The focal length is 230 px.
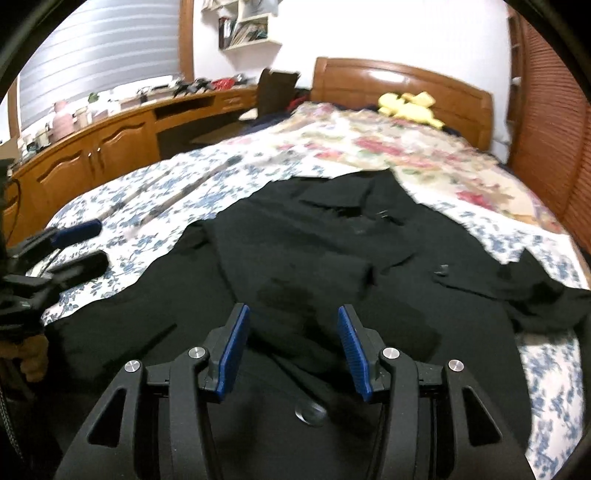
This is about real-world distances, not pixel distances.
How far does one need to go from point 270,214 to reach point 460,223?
1.043 ft

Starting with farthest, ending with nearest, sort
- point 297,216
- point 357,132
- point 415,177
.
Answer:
point 357,132 > point 415,177 > point 297,216

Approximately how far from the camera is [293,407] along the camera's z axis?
0.422 feet

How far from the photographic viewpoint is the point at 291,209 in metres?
0.34

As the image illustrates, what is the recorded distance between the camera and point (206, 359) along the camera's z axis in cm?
7.2

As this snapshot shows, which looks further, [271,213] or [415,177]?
[415,177]

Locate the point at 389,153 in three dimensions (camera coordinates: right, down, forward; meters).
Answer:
(0.333, -0.335, 0.682)

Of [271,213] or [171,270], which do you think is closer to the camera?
[171,270]

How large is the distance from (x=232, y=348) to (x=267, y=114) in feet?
4.09

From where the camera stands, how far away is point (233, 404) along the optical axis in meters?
0.13

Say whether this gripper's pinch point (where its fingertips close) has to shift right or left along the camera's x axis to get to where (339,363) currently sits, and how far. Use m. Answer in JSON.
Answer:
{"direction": "right", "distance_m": 0.031}

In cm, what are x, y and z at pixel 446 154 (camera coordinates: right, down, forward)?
(68.1, -42.2, 77.2)

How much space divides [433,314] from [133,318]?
29.0 centimetres

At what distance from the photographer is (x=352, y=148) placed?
26.55 inches

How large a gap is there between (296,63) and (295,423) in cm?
203.2

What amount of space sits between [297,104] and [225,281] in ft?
4.77

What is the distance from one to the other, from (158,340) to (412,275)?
26.5 centimetres

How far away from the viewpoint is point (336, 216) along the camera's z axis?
0.32 meters

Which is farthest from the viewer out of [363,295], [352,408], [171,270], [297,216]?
[297,216]

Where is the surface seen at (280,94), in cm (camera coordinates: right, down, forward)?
(-7.7, -91.1, 110.2)

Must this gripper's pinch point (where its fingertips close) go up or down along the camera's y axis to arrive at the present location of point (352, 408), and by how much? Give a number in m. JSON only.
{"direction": "down", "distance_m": 0.074}

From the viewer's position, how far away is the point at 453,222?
0.31 m

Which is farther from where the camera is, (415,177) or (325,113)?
(325,113)

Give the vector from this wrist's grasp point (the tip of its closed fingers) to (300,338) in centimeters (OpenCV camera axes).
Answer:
(0.4, 2.9, 2.9)

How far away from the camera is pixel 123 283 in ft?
0.74

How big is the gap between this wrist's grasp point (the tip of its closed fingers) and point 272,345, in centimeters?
4.9

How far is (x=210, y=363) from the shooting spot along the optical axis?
7.1cm
